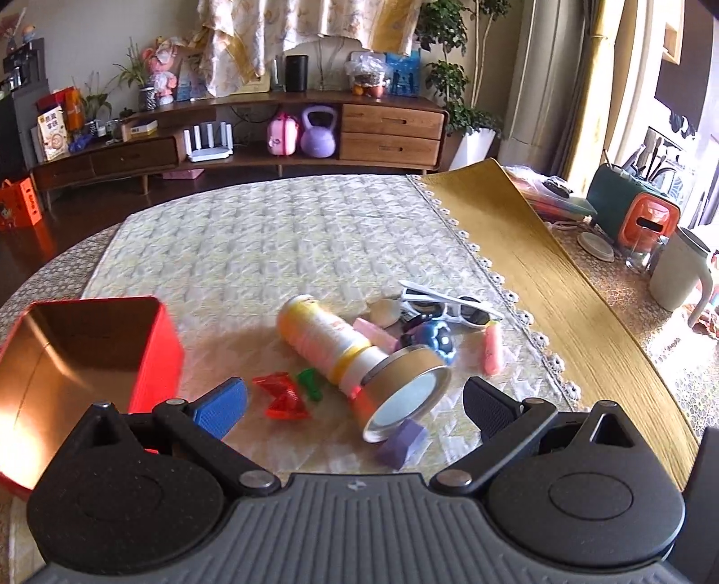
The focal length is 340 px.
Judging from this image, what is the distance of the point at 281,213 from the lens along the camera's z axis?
0.476m

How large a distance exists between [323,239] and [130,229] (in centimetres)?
30.6

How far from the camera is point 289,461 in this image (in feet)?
0.715

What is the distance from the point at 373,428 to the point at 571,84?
1882mm

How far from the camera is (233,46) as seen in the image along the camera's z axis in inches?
49.45

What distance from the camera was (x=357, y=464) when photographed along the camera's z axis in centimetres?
22.0

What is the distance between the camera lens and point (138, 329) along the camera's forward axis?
0.261 metres

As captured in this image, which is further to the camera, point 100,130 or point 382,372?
point 100,130

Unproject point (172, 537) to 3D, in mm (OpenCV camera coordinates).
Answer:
(-30, 39, 39)

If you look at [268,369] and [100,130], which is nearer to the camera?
[268,369]

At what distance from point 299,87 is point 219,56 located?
0.470 metres

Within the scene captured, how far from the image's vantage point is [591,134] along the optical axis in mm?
1167

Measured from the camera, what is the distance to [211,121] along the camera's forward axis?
1.475m

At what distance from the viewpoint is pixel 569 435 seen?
0.075m

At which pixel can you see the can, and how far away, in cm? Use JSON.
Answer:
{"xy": [396, 391], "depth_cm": 19.0}

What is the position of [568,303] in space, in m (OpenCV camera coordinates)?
(0.278, 0.005, 0.377)

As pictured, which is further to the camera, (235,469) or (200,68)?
(200,68)

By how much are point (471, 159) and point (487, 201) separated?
48.13 inches
